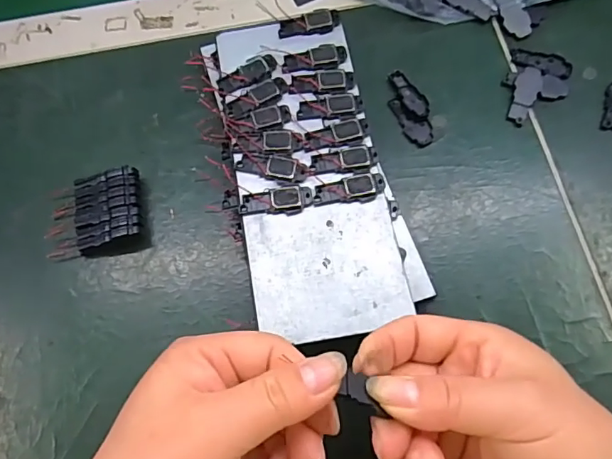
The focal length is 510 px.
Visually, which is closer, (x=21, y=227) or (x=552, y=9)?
(x=21, y=227)

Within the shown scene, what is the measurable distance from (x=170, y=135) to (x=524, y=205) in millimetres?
224

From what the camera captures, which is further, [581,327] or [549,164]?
[549,164]

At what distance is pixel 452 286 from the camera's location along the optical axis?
29.1 centimetres

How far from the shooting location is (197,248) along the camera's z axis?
0.298m

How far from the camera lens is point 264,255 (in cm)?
26.8

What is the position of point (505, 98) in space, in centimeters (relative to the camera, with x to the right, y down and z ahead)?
(12.8, -8.4, 33.1)

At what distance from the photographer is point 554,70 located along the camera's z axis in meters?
0.339

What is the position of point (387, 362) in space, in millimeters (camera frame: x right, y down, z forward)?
(35, 58, 225)

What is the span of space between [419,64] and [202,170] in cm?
16.0

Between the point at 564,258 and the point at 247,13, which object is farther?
the point at 247,13

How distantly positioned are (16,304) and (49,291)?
0.78 inches

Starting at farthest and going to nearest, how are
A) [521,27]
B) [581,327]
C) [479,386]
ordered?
1. [521,27]
2. [581,327]
3. [479,386]

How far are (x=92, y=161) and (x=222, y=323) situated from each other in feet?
0.440

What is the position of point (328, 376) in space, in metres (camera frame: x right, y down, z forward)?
(0.008, 0.056, 0.195)

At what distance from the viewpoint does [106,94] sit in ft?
1.089

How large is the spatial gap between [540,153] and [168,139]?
234 millimetres

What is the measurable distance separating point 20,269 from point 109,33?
174 mm

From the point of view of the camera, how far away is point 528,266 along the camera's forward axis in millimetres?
295

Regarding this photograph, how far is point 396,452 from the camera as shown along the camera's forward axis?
199 mm

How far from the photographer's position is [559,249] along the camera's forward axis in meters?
0.298

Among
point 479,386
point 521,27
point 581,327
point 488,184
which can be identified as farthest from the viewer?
point 521,27

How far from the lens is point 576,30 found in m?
0.352
